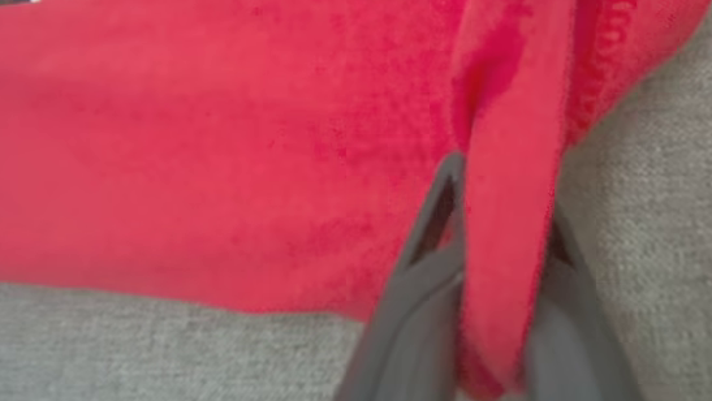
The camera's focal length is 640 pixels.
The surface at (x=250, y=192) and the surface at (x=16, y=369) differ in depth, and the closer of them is the surface at (x=250, y=192).
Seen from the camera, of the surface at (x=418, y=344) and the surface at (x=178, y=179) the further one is the surface at (x=178, y=179).
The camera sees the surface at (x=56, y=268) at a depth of fifteen centimetres.
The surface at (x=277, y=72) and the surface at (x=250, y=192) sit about two centimetres from each other.
